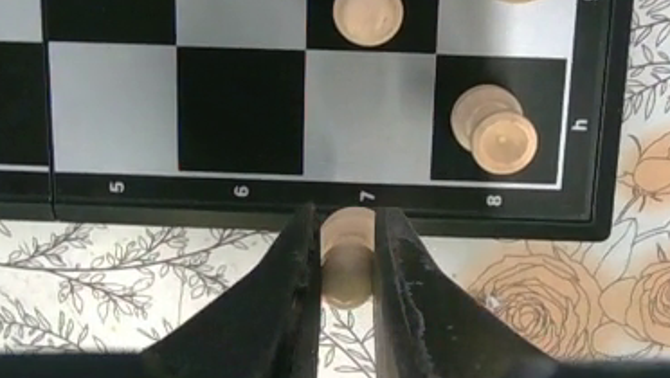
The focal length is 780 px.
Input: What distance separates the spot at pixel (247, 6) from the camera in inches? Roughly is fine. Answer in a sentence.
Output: The camera's distance to the spot at pixel (247, 6) comes out to 7 inches.
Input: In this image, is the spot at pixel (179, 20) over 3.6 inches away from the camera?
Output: yep
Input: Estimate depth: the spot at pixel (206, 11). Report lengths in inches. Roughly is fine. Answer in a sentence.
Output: The distance between the lens and the spot at pixel (206, 11) is 7 inches.
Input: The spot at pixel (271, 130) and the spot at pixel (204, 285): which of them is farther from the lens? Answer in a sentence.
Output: For the spot at pixel (271, 130) versus the spot at pixel (204, 285), the deeper object is the spot at pixel (204, 285).
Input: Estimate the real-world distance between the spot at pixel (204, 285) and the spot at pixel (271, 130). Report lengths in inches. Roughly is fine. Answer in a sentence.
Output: The spot at pixel (271, 130) lies at a distance from the spot at pixel (204, 285) of about 2 inches.
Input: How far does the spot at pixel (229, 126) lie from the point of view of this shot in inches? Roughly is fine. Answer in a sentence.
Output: From the viewpoint of this photo, the spot at pixel (229, 126) is 8 inches away.
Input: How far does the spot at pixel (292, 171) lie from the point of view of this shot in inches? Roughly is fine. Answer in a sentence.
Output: The depth of the spot at pixel (292, 171) is 8 inches.
